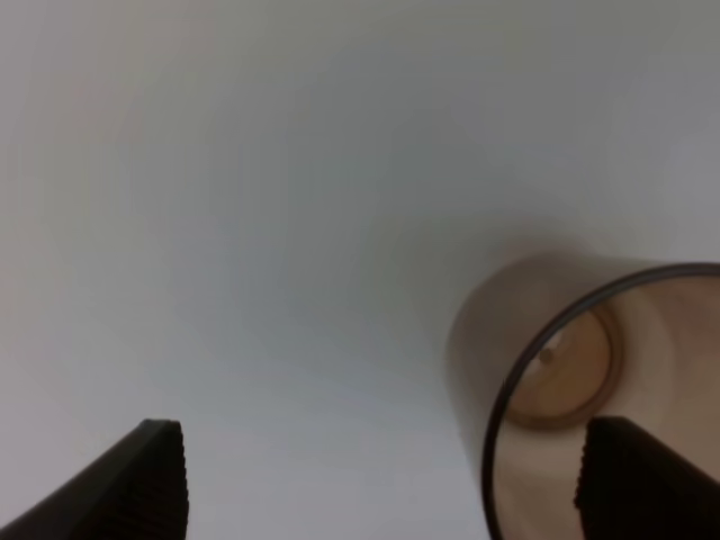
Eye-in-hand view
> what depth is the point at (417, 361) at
8.3 in
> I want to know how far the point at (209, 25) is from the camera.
8.0 in
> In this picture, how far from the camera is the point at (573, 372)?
8.5 in
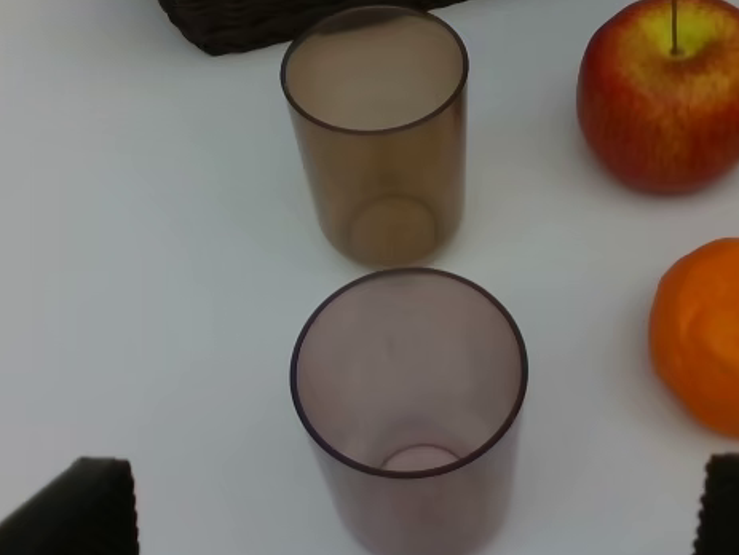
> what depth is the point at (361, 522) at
13.1 in
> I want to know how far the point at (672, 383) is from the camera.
14.7 in
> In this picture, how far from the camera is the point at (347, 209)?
15.7 in
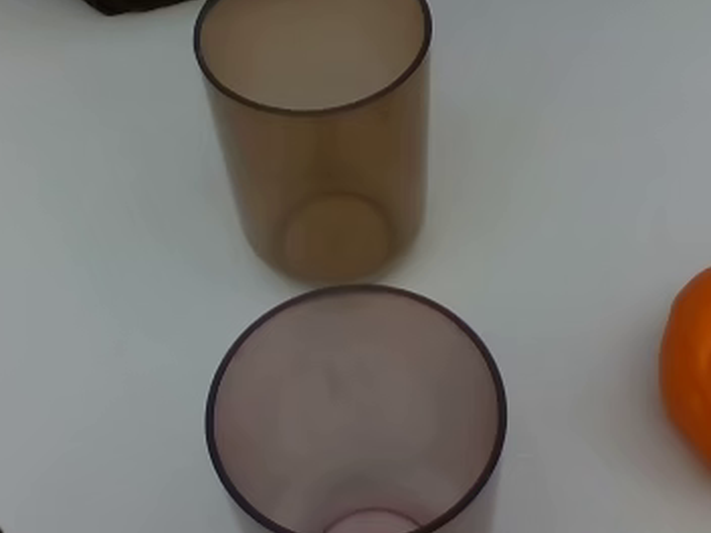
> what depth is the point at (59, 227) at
17.3 in
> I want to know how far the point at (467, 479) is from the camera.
12.6 in
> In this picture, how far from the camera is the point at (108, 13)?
19.7 in
